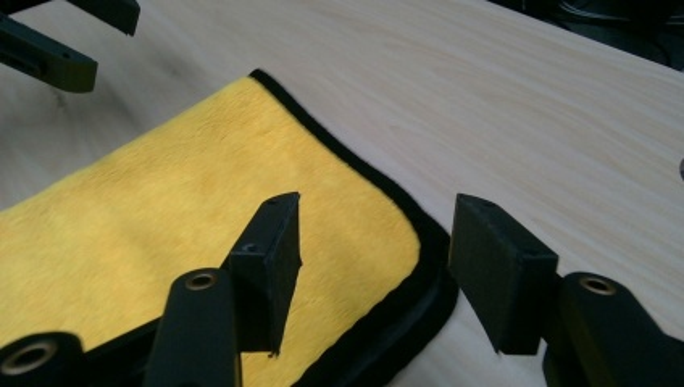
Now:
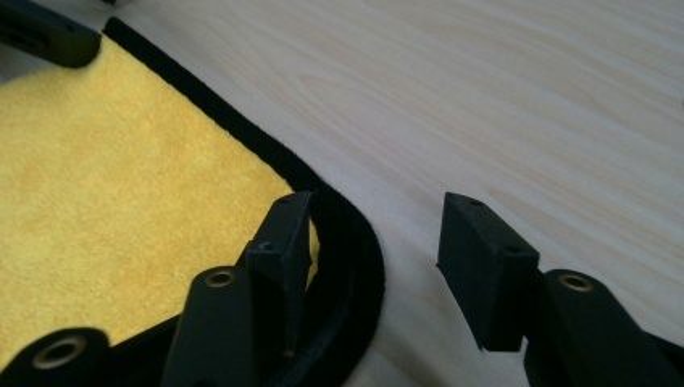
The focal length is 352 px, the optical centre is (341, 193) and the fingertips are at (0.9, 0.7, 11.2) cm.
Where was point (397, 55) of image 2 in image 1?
[462, 116]
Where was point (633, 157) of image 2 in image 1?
[639, 203]
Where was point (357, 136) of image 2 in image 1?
[436, 174]
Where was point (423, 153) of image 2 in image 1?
[485, 190]
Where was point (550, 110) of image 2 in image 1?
[579, 165]
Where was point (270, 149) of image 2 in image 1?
[376, 177]
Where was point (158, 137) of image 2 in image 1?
[295, 163]
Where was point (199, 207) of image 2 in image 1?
[329, 214]
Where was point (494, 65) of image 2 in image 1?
[536, 129]
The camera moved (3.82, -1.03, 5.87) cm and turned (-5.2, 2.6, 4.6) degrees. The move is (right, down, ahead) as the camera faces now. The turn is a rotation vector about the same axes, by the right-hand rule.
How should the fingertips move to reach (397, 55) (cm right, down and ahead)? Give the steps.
Same point in image 1: (462, 116)
Lens distortion: small
With the camera's turn undone = (462, 116) rotated by (5.2, -2.6, -4.6) degrees = (439, 74)
Parallax in x = 439 - 397 = 42 px
Pixels from centre = 439 - 341 = 98 px
Depth = (focal length · move right - pixels from centre · move ahead) / parallax = (352 · 3.82 - 98 · 5.87) / 42 = (1344.64 - 575.26) / 42 = 769.38 / 42 = 18.3 cm
Right of the camera = (x - centre x) · depth / focal length = (397 - 341) · 18.3 / 352 = 2.9 cm
Down from the camera = (y - centre y) · depth / focal length = (55 - 193) · 18.3 / 352 = -7.2 cm
From the fingertips = (right, down, depth) - fingertips = (2.9, -7.2, 18.3) - (0.9, 0.7, 11.2) = (2.0, -7.9, 7.1) cm
Would closing now pinch that exact spot? no
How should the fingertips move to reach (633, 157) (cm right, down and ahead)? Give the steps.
Same point in image 1: (639, 203)
Lens distortion: small, but the point shifts too little to triangulate reliably
Depth ≈ 13.5 cm
Right of the camera = (x - centre x) · depth / focal length = (633 - 341) · 13.5 / 352 = 11.2 cm
Down from the camera = (y - centre y) · depth / focal length = (157 - 193) · 13.5 / 352 = -1.4 cm
From the fingertips = (right, down, depth) - fingertips = (11.2, -1.4, 13.5) - (0.9, 0.7, 11.2) = (10.3, -2.1, 2.3) cm
Would closing now pinch that exact spot? no
